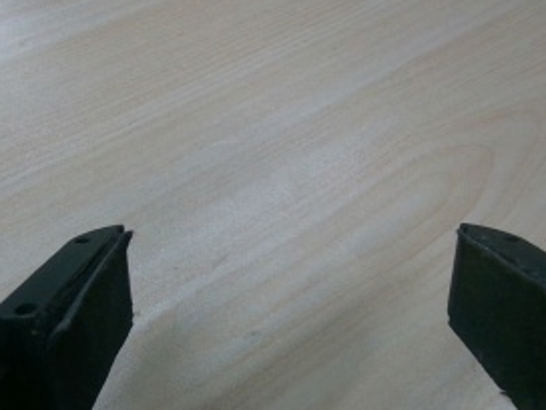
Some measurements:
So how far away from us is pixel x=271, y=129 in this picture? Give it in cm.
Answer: It's roughly 17.4cm from the lens.
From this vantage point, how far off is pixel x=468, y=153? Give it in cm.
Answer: That's 17.9cm.
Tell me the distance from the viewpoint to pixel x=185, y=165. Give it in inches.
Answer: It's 6.4in away.
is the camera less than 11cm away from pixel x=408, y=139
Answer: nope
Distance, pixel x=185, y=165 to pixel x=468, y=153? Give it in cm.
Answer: Somewhere around 11.3cm.
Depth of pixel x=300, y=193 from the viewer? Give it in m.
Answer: Maybe 0.160m.
